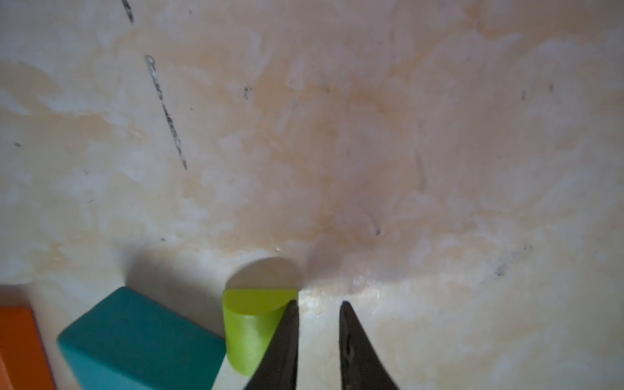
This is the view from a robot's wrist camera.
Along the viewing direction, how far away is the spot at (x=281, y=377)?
I'd say 6.1 cm.

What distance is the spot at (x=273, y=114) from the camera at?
Close to 9.2 cm.

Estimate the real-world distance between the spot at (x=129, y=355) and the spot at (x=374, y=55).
It's about 14.8 cm.

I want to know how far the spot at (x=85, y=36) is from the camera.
About 8.6 cm from the camera.

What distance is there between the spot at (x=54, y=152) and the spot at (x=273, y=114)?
I get 9.6 cm.

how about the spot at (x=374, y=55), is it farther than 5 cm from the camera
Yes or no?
yes

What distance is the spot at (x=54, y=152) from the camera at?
Estimated at 9.4 cm.

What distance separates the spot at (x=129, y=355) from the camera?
The depth is 8.6 cm.

